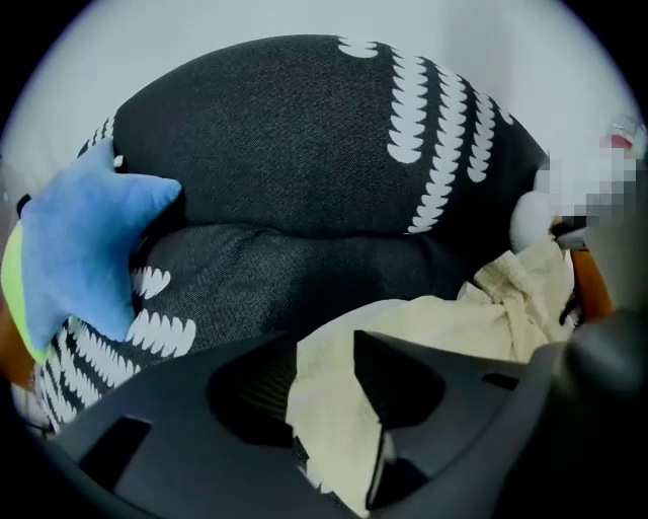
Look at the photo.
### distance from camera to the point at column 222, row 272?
13.7 cm

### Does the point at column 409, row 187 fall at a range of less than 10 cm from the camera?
No

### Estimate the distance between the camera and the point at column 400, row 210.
20.1 cm

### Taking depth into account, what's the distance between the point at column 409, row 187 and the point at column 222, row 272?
24.6 cm

